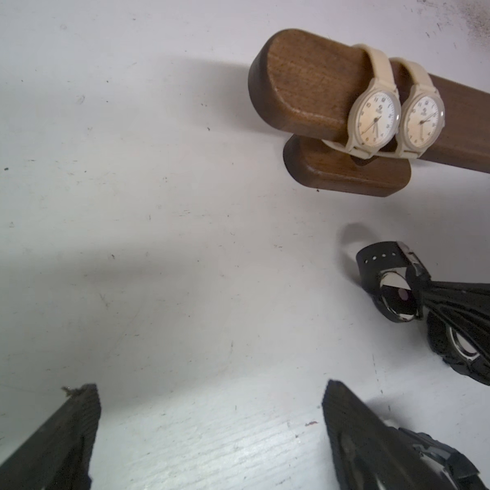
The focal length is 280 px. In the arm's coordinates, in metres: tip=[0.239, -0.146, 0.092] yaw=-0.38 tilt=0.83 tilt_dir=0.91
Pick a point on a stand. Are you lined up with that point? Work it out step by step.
Stand: pixel (488, 127)
Spot straight below the gripper: (175, 371)
Error right in the image ≈ 0.211 m
Error up in the image ≈ 0.154 m
Image right, in the arm's axes = (cos(yaw), sin(yaw)) = (cos(-0.38), sin(-0.38)) = (0.929, -0.371)
Image up, in the arm's axes = (-sin(yaw), cos(yaw)) = (0.371, 0.929)
Move = error right × image right + error up × image up = 0.211 × (0.929, -0.371) + 0.154 × (0.371, 0.929) = (0.253, 0.065) m
Target = tip + move = (0.239, -0.146) + (0.253, 0.065) = (0.492, -0.081) m
Distance to move = √(0.253² + 0.065²) = 0.261 m
Lined up (within 0.02 m)? 0.261 ≥ 0.02, so no
